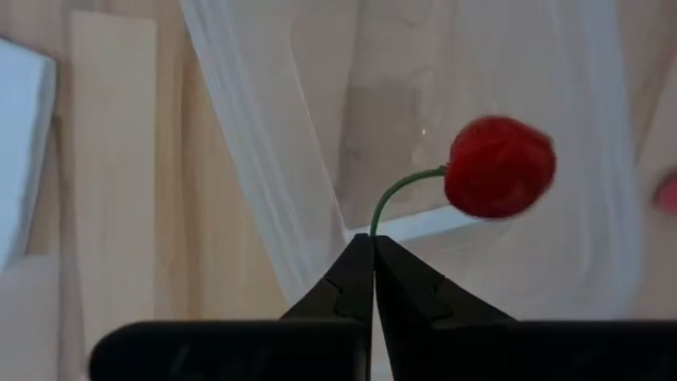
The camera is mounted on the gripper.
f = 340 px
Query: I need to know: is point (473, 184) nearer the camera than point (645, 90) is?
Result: Yes.
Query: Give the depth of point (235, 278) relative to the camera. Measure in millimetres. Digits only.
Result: 187
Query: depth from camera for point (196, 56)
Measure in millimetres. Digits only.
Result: 163
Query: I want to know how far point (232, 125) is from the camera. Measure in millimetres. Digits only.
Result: 169
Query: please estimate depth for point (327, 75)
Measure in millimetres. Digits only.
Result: 163
